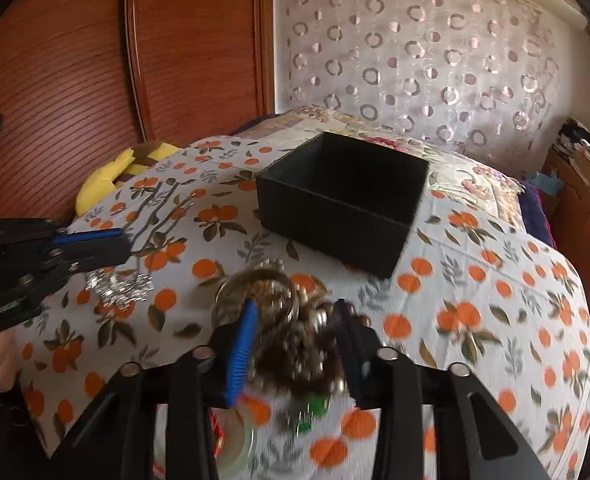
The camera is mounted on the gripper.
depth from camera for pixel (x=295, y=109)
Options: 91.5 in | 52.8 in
52.8 in
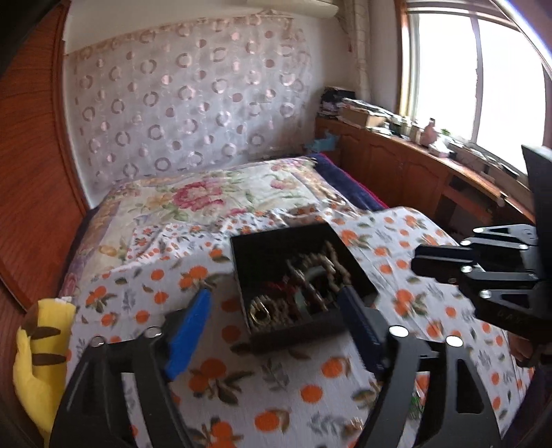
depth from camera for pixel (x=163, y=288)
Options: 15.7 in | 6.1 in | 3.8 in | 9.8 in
9.8 in
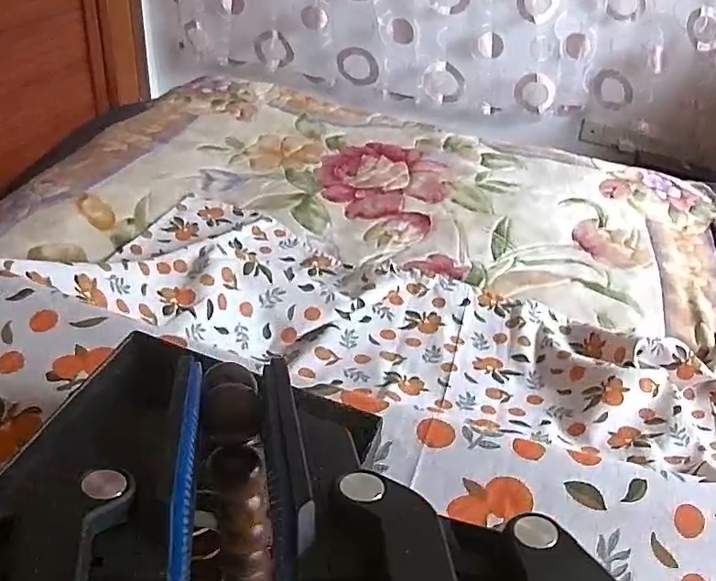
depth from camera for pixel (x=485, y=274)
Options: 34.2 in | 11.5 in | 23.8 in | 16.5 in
34.2 in
